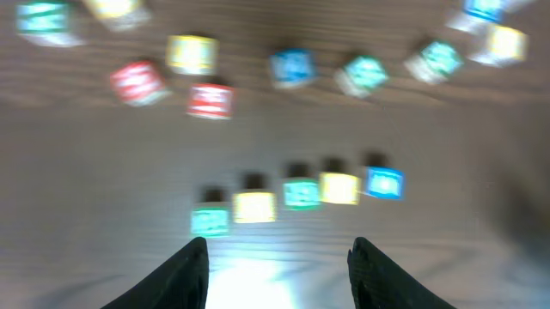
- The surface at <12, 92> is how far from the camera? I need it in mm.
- 282 mm
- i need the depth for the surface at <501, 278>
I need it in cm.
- 34.1 cm
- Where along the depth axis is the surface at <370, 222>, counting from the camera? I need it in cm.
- 32.3 cm
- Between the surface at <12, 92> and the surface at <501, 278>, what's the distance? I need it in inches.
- 23.2 in
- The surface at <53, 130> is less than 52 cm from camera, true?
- yep
